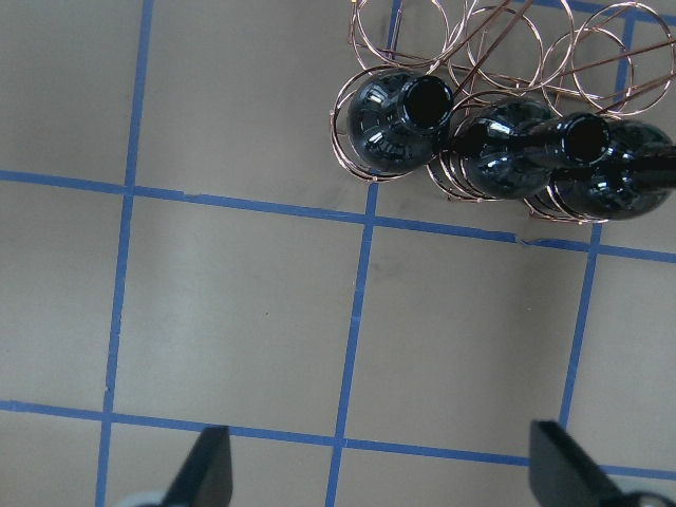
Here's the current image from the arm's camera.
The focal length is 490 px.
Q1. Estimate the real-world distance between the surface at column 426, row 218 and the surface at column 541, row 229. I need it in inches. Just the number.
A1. 4.7

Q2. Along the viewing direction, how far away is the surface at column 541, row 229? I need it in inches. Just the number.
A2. 20.0

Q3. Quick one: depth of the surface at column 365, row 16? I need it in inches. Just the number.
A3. 19.1

